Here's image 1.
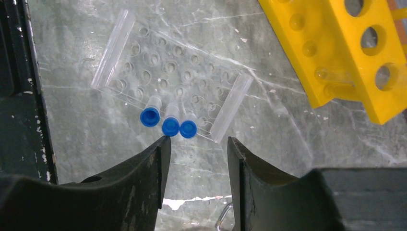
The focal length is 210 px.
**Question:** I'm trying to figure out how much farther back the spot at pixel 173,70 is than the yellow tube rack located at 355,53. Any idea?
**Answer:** 7.2 cm

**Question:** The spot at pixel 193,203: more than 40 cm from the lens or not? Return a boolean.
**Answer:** false

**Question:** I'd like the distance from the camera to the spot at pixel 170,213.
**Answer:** 26.3 cm

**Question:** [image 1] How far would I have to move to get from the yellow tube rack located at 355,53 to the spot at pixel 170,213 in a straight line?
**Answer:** 25.6 cm

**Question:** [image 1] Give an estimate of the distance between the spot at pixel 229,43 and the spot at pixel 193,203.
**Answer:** 19.7 cm

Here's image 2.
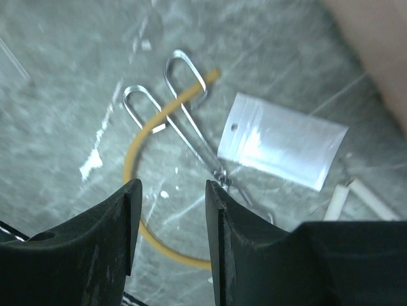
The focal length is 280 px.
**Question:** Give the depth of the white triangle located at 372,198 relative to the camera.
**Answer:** 24.8 cm

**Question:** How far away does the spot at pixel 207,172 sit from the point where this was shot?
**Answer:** 26.5 cm

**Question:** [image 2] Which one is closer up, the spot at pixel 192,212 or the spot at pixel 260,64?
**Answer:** the spot at pixel 260,64

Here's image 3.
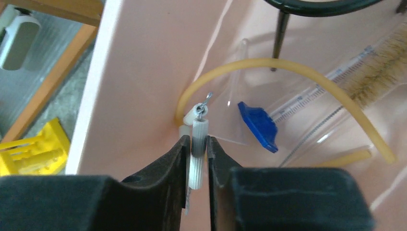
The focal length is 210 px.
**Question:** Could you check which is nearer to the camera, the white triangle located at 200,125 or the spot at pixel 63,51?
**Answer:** the white triangle located at 200,125

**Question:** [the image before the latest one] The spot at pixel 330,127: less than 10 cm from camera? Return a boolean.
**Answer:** false

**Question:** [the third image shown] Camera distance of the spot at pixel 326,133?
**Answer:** 19.9 cm

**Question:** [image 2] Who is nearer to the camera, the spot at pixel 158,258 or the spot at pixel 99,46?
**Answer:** the spot at pixel 99,46

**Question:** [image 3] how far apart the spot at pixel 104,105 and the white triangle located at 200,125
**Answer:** 6.0 cm

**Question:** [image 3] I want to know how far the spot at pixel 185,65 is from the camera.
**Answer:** 16.8 cm

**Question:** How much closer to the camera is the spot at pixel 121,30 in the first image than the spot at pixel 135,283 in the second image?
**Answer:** 9.8 cm

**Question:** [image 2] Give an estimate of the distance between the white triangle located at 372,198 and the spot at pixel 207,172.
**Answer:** 14.5 cm

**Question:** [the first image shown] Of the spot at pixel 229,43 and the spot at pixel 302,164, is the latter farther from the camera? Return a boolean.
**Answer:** true

